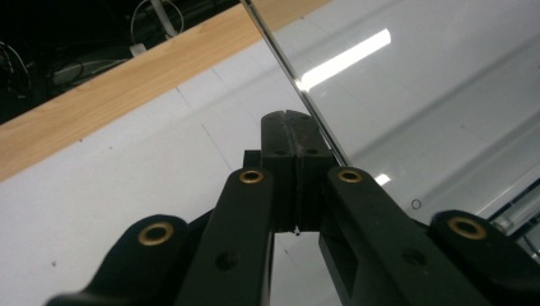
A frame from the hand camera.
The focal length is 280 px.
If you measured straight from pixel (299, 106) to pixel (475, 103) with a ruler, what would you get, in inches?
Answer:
I'd say 4.1 in.
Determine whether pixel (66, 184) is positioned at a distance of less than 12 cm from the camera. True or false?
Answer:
False.
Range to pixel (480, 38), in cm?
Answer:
The camera is 18.8 cm from pixel (480, 38).
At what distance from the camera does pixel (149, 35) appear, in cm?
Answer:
Somewhere near 145.3 cm.
